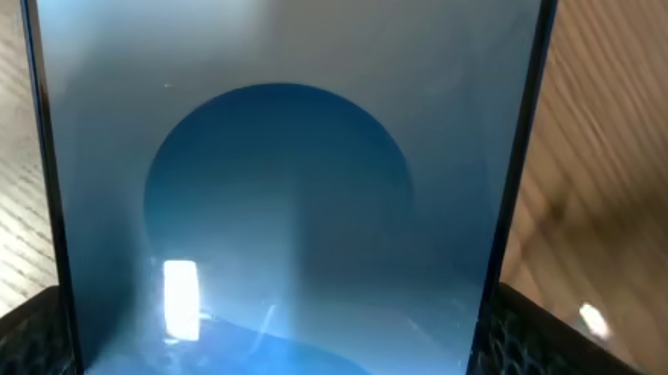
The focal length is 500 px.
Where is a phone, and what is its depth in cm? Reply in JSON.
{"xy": [287, 25], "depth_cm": 7.2}
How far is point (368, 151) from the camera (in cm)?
7.8
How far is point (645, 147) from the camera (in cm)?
28.7
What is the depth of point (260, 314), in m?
0.088
